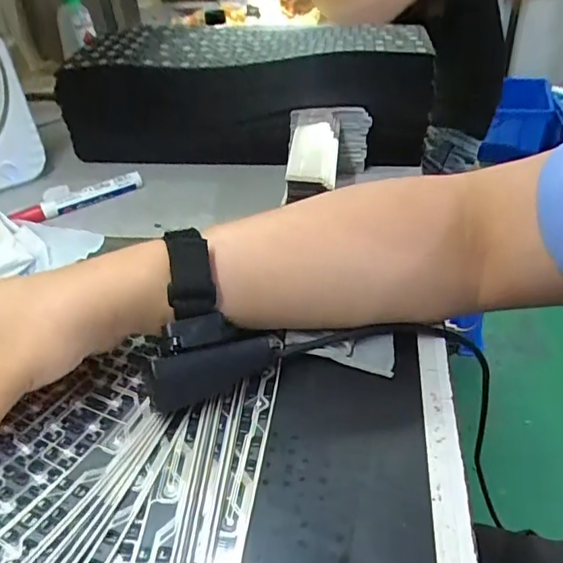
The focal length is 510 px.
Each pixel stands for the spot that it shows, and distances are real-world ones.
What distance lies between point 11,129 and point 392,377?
17.79 inches

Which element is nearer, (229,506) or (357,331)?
(229,506)

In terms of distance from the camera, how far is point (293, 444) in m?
0.28

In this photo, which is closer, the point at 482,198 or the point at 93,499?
the point at 93,499

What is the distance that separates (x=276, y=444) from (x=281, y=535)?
0.05 metres

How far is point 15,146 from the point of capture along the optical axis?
1.736ft

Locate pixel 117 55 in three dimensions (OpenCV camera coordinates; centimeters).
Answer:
(-17.2, -23.7, 54.0)

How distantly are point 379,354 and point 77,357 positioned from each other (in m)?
0.18

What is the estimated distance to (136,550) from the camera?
0.24 meters

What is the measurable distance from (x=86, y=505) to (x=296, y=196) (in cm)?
27.8

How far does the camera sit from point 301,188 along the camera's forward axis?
1.398 ft

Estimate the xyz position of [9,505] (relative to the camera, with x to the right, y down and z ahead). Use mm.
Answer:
(-128, 106, 243)

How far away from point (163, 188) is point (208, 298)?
0.27 m

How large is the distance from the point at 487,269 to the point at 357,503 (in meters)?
0.16

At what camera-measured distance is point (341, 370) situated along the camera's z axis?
1.049ft

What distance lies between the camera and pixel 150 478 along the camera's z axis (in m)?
0.27

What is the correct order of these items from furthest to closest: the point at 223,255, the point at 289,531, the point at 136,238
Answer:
the point at 136,238 > the point at 223,255 > the point at 289,531

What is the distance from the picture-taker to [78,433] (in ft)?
0.93

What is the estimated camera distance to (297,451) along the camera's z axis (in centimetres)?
27.8

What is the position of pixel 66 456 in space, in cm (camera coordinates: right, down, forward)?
(-11.3, 9.2, 27.2)

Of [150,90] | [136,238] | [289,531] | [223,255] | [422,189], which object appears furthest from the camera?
[150,90]

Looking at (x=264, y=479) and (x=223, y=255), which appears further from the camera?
(x=223, y=255)

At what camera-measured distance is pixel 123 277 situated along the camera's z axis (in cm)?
28.4
